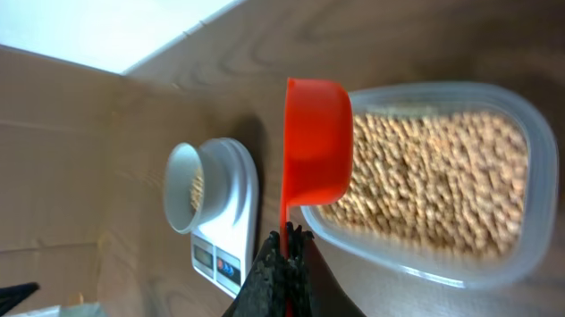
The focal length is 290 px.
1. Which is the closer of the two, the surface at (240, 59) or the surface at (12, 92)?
the surface at (240, 59)
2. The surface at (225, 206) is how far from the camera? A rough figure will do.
39 cm
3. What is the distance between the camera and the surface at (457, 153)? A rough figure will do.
19 cm
